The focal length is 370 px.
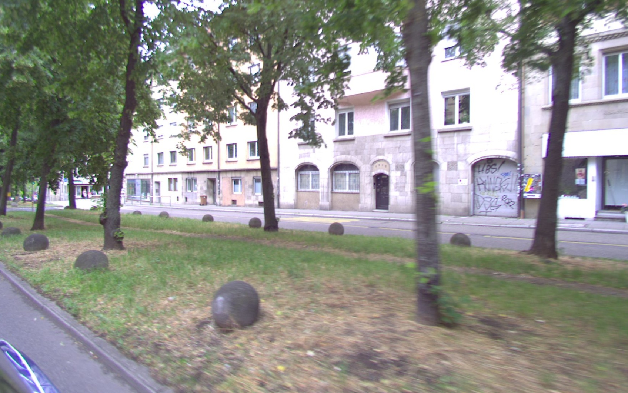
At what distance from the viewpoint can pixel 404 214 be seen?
64.5 feet

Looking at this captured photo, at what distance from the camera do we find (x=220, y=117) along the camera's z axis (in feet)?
42.1

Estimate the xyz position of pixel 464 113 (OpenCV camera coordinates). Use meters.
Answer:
(7.38, -3.98, 17.90)

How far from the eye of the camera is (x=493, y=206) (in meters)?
17.1

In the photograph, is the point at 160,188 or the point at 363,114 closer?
the point at 363,114

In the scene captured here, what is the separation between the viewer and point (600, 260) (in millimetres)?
6805

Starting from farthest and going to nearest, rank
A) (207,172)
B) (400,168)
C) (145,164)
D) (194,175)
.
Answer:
1. (145,164)
2. (194,175)
3. (207,172)
4. (400,168)

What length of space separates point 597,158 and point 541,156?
194cm

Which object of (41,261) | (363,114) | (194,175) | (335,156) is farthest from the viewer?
(194,175)

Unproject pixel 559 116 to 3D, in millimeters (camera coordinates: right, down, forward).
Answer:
(10116, -3186, 14902)

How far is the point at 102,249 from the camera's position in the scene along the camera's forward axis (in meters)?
8.78

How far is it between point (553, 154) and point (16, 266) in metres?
17.7

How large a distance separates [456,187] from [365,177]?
17.8 ft

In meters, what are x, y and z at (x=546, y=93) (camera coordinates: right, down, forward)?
(9.81, -4.20, 15.26)

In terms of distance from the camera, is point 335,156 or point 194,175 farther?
point 194,175

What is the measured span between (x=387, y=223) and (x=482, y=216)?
15.5 feet

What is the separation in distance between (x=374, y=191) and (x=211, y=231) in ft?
38.4

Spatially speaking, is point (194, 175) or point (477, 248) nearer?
point (477, 248)

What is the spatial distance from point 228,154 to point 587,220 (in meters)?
25.6

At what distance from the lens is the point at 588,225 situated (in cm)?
1298

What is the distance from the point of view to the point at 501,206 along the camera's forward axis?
55.4 feet

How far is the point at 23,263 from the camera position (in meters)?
7.59

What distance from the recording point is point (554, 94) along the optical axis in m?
15.6
